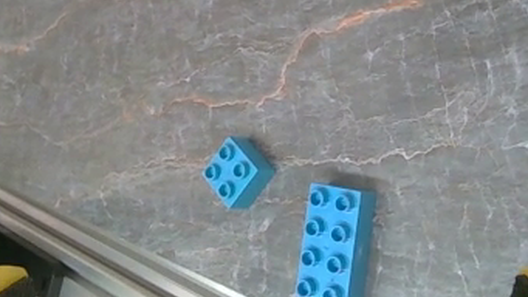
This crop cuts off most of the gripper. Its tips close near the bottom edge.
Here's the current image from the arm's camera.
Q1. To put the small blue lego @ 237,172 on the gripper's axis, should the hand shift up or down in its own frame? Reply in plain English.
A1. Go down.

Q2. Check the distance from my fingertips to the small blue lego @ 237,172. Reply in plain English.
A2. My estimate: 276mm.

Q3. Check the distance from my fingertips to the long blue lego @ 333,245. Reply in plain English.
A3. My estimate: 237mm.

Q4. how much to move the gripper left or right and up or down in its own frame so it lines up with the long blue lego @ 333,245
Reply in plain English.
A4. Go 34mm to the right and 153mm down.

